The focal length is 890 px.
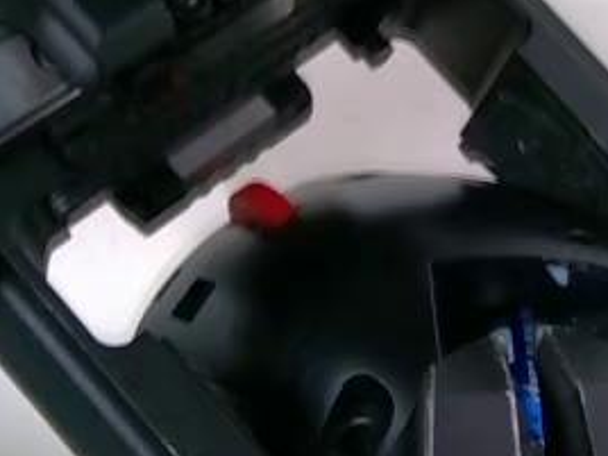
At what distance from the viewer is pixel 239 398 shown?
11.5 cm

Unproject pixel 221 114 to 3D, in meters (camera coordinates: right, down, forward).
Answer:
(-0.011, -0.016, 0.129)

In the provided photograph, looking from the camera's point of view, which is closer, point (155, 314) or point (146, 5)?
point (146, 5)

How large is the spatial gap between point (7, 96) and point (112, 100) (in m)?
0.011

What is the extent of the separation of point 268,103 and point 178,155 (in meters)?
0.017

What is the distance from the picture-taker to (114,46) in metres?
0.104

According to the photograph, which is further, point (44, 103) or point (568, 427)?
point (44, 103)

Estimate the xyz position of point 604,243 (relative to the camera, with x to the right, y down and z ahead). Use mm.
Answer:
(41, 2, 117)

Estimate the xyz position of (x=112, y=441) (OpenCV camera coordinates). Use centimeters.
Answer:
(-2.1, 2.3, 9.8)

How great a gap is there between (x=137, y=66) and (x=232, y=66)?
0.058 feet

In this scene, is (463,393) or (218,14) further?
(218,14)

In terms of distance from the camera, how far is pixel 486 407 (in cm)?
7.4

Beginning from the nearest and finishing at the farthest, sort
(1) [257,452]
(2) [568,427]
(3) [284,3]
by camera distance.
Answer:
1. (2) [568,427]
2. (1) [257,452]
3. (3) [284,3]

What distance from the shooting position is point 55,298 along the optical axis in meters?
0.104

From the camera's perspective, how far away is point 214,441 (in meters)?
0.096

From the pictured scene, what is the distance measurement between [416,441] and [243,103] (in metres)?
0.072

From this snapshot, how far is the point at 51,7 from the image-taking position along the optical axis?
10.4 centimetres

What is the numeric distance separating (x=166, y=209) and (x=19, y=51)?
0.110 ft

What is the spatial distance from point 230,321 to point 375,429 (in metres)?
0.031

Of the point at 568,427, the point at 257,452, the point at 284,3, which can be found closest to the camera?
the point at 568,427

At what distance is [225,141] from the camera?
13.4 cm

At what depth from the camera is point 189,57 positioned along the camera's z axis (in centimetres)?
11.3

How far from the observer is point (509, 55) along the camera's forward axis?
12.7 cm
